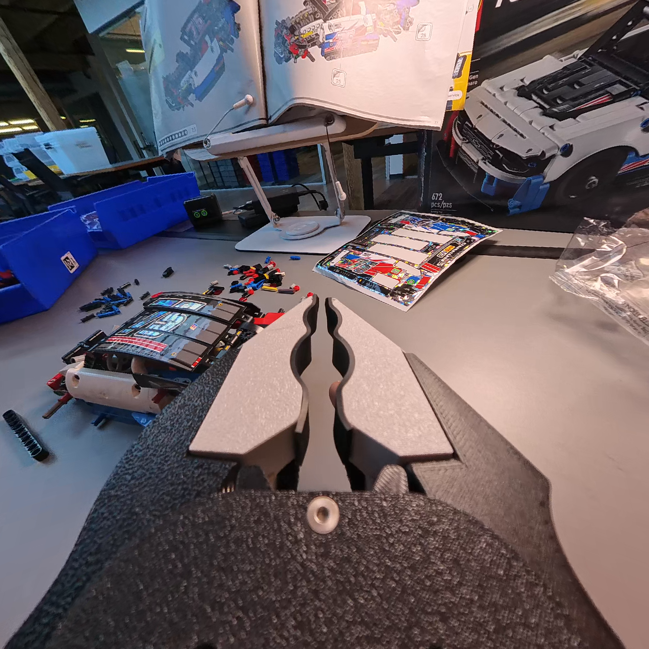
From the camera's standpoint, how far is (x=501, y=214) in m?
0.38

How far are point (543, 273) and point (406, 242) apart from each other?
6.08 inches

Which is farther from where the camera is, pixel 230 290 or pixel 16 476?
pixel 230 290

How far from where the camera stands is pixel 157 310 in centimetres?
22.2

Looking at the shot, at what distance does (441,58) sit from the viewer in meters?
0.30

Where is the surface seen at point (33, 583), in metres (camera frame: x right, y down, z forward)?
(-0.159, 0.141, 0.148)

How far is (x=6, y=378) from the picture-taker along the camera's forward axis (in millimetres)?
305

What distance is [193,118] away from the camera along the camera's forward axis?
0.41m

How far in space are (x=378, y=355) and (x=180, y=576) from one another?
0.07m

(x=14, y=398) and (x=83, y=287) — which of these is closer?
(x=14, y=398)

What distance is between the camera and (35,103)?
3.81 m

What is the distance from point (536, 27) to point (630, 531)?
1.400ft

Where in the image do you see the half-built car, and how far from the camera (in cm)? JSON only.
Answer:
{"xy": [158, 347], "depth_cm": 18.4}

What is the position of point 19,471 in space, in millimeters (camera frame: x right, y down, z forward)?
(-232, 111, 206)

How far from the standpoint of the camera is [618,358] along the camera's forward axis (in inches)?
7.72

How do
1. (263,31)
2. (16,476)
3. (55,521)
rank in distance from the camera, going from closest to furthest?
(55,521), (16,476), (263,31)

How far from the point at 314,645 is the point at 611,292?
28.1 centimetres

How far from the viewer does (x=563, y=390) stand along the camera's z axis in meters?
0.18
